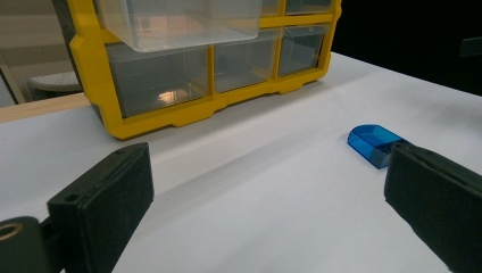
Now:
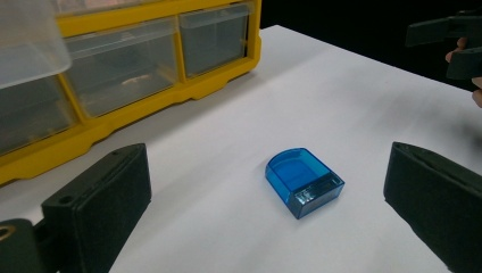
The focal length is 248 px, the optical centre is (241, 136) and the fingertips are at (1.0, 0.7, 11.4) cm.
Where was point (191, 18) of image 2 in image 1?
[291, 30]
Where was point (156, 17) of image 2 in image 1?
[269, 26]
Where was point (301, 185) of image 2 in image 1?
[381, 144]
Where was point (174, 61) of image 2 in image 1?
[271, 61]
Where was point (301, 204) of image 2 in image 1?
[383, 154]
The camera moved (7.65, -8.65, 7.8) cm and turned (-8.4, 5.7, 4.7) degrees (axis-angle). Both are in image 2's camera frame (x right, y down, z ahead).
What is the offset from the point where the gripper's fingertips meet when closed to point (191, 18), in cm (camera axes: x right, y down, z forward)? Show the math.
Match in image 1: (291, 30)
Lens distortion: small
Corrected for the turn = (291, 30) rotated by (8.4, -5.7, -4.7) degrees = (258, -17)
Disparity in x = 258 − 191 = 67 px
Pixels from centre = 258 − 241 = 17 px
Depth = (focal length × move right − pixels from centre × move ahead) ÷ disparity = (248 × 7.65 − 17 × 7.8) ÷ 67 = (1897.2 − 132.6) ÷ 67 = 1764.6 ÷ 67 = 26.3 cm
Right of the camera = (x − centre x) × depth ÷ focal length = (191 − 241) × 26.3 ÷ 248 = -5.3 cm
Down from the camera = (y − centre y) × depth ÷ focal length = (18 − 136) × 26.3 ÷ 248 = -12.5 cm
Offset = (right, down, depth) − fingertips = (-5.3, -12.5, 26.3) − (1.0, 0.7, 11.4) = (-6.3, -13.2, 14.9) cm
If I closed now, would that point be between the fingertips? no
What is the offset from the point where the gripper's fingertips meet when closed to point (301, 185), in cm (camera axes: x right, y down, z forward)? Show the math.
Match in image 1: (381, 144)
Lens distortion: small
Corrected for the turn = (381, 144) rotated by (8.4, -5.7, -4.7) degrees = (350, 98)
Disparity in y = 98 − 185 = -87 px
Pixels from centre = 98 − 136 = -38 px
Depth = (focal length × move down − pixels from centre × move ahead) ÷ disparity = (248 × (-8.65) − (-38) × 7.8) ÷ (-87) = (-2145.2 − (-296.4)) ÷ (-87) = -1848.8 ÷ (-87) = 21.3 cm
Right of the camera = (x − centre x) × depth ÷ focal length = (301 − 241) × 21.3 ÷ 248 = 5.2 cm
Down from the camera = (y − centre y) × depth ÷ focal length = (185 − 136) × 21.3 ÷ 248 = 4.2 cm
Offset = (right, down, depth) − fingertips = (5.2, 4.2, 21.3) − (1.0, 0.7, 11.4) = (4.2, 3.5, 9.9) cm
If I closed now, would that point be between the fingertips? no
